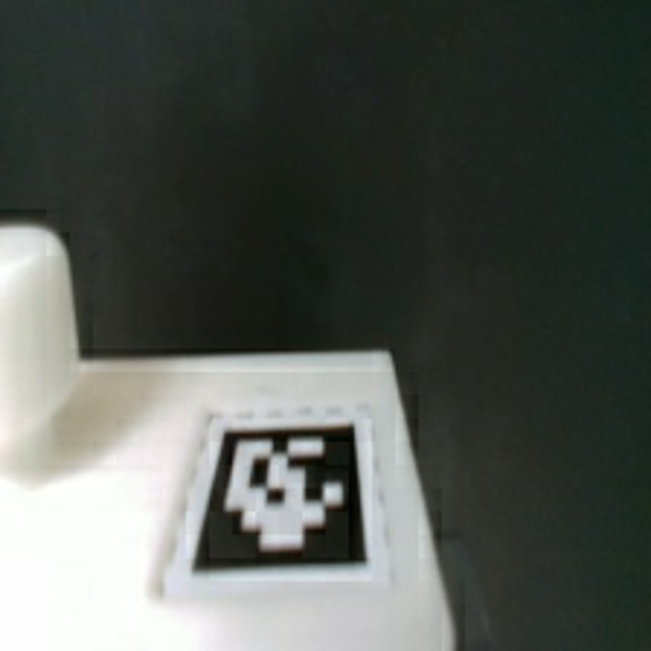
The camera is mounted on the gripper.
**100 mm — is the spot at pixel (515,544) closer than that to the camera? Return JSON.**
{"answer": false}

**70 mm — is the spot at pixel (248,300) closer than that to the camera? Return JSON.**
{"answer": false}

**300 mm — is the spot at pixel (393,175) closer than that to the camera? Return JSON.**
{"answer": true}

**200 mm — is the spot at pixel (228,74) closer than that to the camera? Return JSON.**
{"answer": true}

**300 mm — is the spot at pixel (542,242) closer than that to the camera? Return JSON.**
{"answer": true}

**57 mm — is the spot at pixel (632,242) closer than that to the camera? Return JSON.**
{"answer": false}

